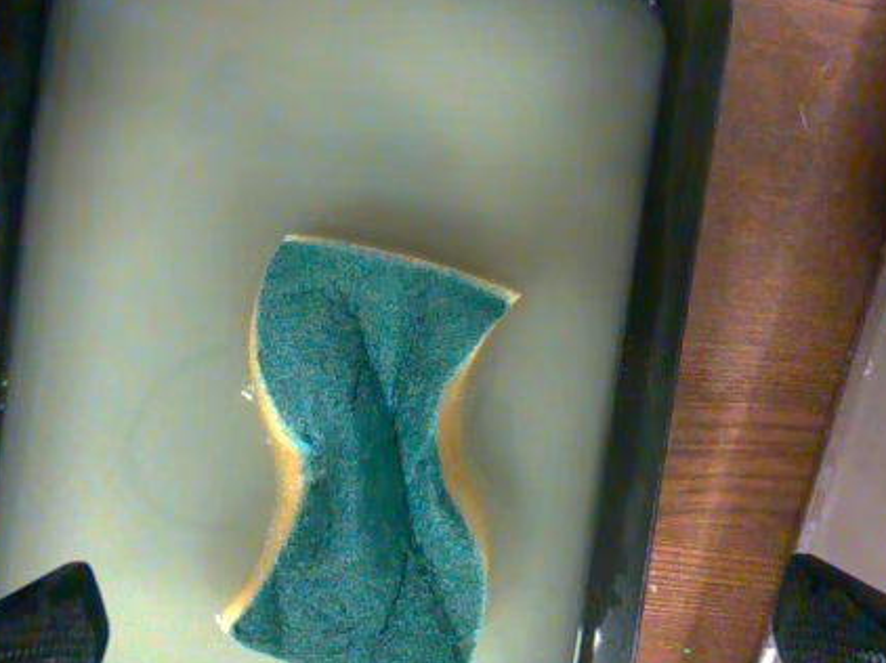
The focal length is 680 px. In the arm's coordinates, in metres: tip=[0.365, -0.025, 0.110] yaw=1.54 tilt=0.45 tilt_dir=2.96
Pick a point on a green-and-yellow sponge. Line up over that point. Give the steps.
Green-and-yellow sponge: at (370, 460)
Going straight down, the gripper lands at: (415, 481)
Gap right in the image: about -0.012 m
Gap up in the image: about 0.006 m
Image right, in the arm's axes = (cos(yaw), sin(yaw)) = (cos(1.54), sin(1.54)) = (0.031, 1.000)
Image up, in the arm's axes = (-sin(yaw), cos(yaw)) = (-1.000, 0.031)
Move = gap right * image right + gap up * image up = -0.012 * (0.031, 1.000) + 0.006 * (-1.000, 0.031) = (-0.006, -0.012) m
Goal = tip + move = (0.365, -0.025) + (-0.006, -0.012) = (0.359, -0.037) m
Length of the move = sqrt((-0.006)^2 + (-0.012)^2) = 0.013 m
Already lined up (within 0.02 m)? 0.013 < 0.02, so yes
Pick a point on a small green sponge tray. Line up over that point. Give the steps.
Small green sponge tray: at (108, 227)
Going straight down, the gripper lands at: (415, 481)
Gap right in the image: about -0.090 m
Gap up in the image: about 0.069 m
Image right, in the arm's axes = (cos(yaw), sin(yaw)) = (cos(1.54), sin(1.54)) = (0.031, 1.000)
Image up, in the arm's axes = (-sin(yaw), cos(yaw)) = (-1.000, 0.031)
Move = gap right * image right + gap up * image up = -0.090 * (0.031, 1.000) + 0.069 * (-1.000, 0.031) = (-0.072, -0.088) m
Goal = tip + move = (0.365, -0.025) + (-0.072, -0.088) = (0.293, -0.113) m
Length of the move = sqrt((-0.072)^2 + (-0.088)^2) = 0.114 m
Already lined up (within 0.02 m)? 0.114 >= 0.02, so no
